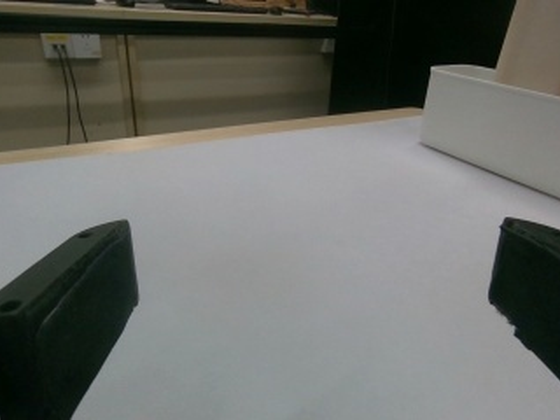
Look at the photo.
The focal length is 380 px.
The estimated depth of pixel (118, 202) from the camera is 12.2 inches.
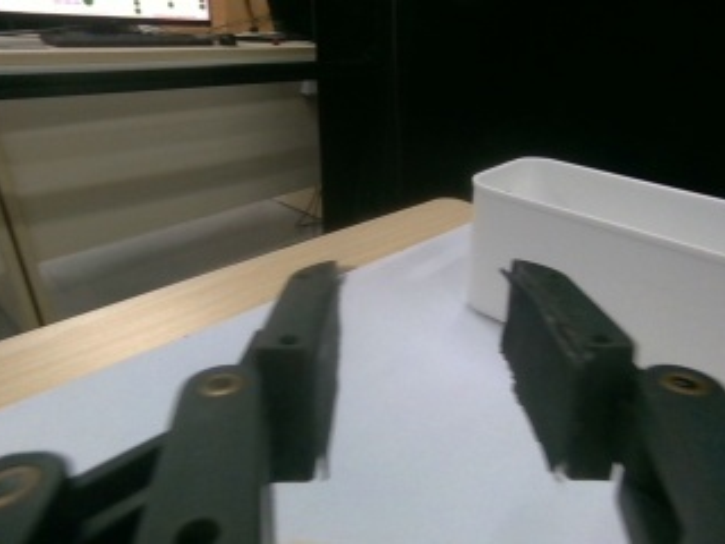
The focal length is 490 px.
The estimated depth of pixel (225, 345) from the camera is 11.9 inches.
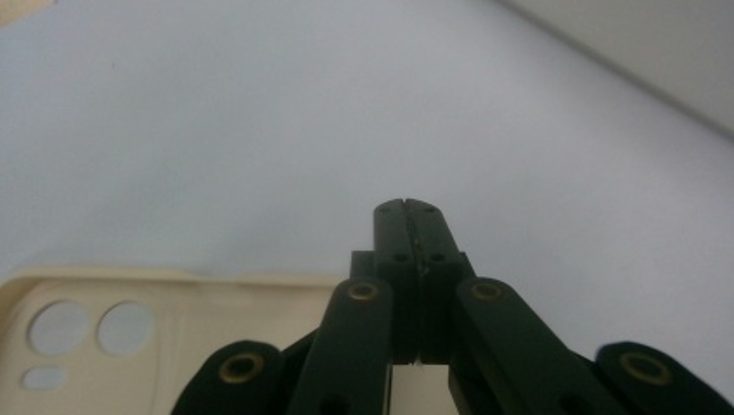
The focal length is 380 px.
The estimated depth of pixel (283, 329) from the camera is 5.3 inches.
